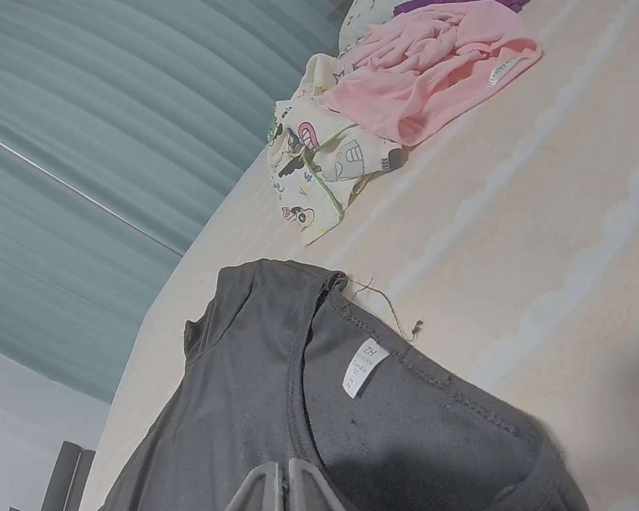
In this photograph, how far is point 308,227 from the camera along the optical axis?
0.304m

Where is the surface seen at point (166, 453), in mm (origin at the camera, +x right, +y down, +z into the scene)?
(-167, 215, 234)

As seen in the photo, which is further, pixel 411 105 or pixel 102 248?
pixel 102 248

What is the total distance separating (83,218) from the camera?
1.338m

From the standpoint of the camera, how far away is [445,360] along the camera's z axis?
12.0 cm

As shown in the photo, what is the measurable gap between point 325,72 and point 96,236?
1692 mm

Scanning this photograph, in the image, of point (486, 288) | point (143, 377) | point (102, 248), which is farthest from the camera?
point (102, 248)

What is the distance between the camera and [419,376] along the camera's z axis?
0.394 feet

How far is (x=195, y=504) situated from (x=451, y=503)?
0.197 meters

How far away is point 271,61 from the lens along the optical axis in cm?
138.3

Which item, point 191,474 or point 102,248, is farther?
point 102,248

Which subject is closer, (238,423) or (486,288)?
(486,288)

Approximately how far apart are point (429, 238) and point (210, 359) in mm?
258

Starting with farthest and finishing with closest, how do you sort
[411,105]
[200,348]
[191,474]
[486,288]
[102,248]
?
[102,248] > [200,348] > [411,105] > [191,474] > [486,288]

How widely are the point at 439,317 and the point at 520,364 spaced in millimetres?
47

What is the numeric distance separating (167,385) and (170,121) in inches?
56.51

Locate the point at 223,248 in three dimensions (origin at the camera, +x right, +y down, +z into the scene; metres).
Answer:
(-0.203, -0.019, 0.590)

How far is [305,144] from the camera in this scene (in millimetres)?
319

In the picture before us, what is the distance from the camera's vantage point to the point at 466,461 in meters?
0.079

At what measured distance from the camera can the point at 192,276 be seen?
0.718 m

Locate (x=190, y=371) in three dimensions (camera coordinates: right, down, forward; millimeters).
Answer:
(-161, 143, 312)

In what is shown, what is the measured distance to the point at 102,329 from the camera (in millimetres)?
1601

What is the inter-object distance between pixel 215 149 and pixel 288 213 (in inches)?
52.01
